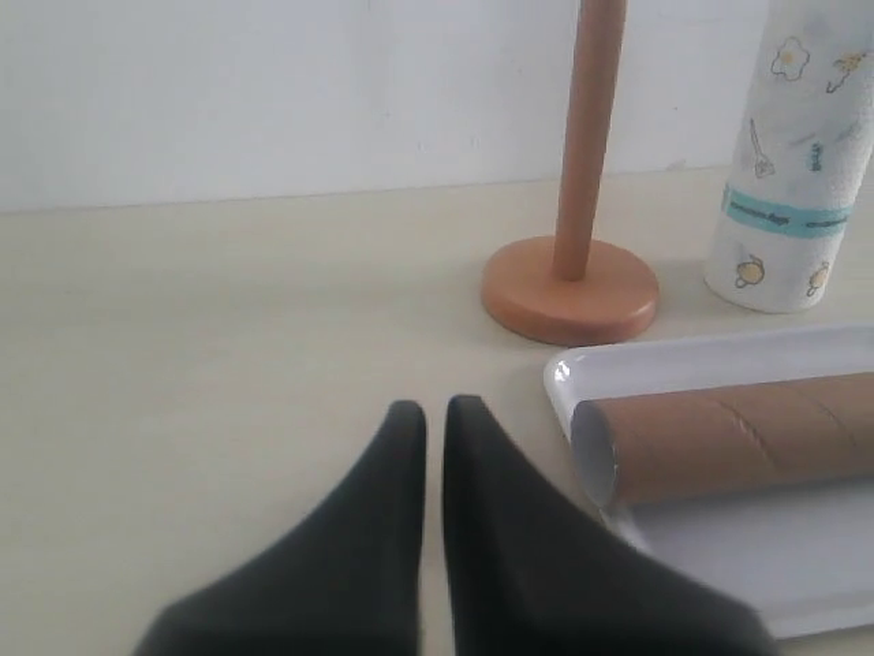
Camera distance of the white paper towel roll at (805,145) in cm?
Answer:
approximately 42.7 cm
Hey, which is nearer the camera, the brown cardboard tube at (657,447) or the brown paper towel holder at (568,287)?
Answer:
the brown cardboard tube
